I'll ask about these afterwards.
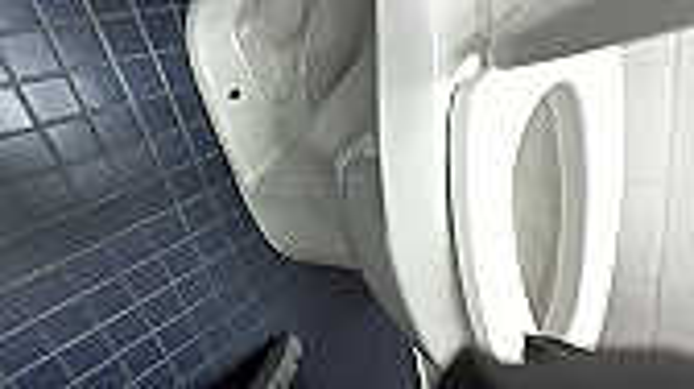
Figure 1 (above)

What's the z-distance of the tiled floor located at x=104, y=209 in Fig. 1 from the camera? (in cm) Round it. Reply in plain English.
The camera is 50 cm from the tiled floor located at x=104, y=209 in Fig. 1.
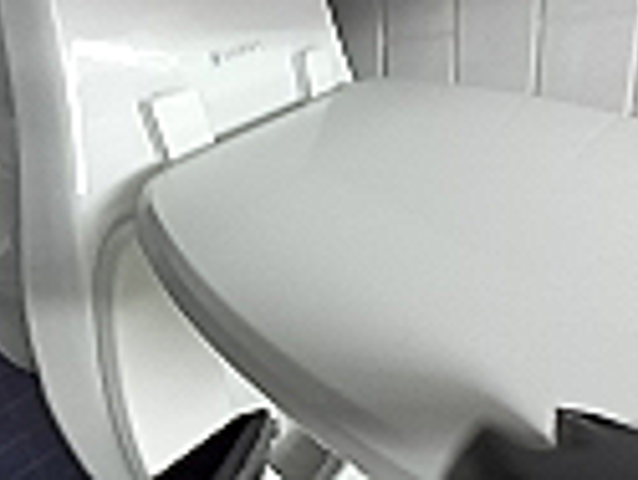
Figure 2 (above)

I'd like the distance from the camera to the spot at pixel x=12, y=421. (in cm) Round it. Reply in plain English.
Around 63 cm.
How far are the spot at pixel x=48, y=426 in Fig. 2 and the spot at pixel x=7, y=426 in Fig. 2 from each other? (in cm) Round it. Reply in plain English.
Close to 5 cm.
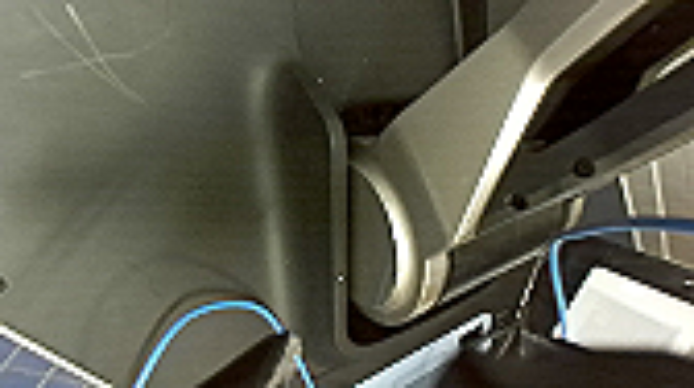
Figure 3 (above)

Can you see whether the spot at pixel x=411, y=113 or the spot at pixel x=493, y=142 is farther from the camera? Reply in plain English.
The spot at pixel x=411, y=113, I'd say.
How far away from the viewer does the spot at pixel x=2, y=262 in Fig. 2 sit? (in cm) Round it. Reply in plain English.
Maybe 54 cm.
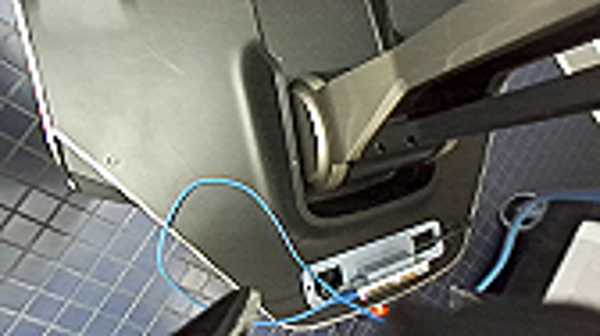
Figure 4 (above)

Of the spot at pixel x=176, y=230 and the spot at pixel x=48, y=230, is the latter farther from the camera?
yes
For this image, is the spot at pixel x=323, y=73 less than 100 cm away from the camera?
yes
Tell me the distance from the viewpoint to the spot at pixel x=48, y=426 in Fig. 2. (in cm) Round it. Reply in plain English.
66 cm or so.
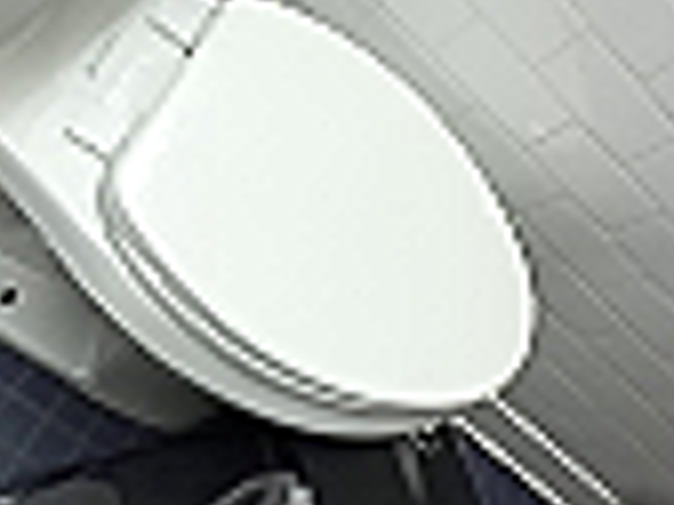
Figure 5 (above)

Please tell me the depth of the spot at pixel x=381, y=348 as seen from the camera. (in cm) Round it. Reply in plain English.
About 60 cm from the camera.
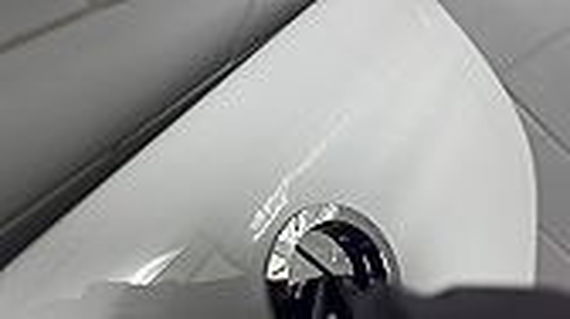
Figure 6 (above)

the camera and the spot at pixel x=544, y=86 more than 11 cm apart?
yes
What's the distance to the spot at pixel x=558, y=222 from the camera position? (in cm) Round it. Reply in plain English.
Depth: 33 cm.
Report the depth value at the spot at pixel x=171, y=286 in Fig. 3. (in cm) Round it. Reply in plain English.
Looks like 22 cm.
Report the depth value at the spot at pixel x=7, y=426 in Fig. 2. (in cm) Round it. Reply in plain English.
About 62 cm.
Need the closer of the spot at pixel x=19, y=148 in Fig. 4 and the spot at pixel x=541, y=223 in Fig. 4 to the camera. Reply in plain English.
It looks like the spot at pixel x=19, y=148 in Fig. 4 is nearer.
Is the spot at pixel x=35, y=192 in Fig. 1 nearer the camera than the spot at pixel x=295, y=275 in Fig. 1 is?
yes
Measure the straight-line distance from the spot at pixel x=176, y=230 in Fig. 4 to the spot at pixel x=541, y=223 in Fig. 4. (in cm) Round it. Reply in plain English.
It comes to 100 cm.
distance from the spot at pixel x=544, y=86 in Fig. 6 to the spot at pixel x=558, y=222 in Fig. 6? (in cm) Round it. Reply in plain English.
17 cm or so.
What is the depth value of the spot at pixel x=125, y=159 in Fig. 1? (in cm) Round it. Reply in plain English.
It's about 51 cm away.
